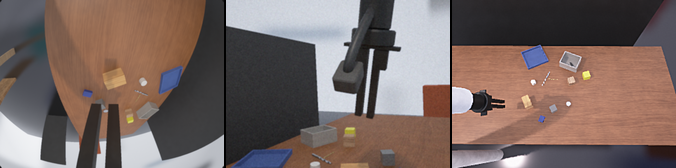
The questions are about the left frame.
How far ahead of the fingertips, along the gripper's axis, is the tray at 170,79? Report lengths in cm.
25.0
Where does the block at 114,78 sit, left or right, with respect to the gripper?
right
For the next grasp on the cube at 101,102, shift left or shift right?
left
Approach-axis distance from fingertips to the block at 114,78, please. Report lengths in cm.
14.2
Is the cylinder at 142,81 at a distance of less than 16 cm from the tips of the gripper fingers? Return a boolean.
false
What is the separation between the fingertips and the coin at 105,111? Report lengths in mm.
337
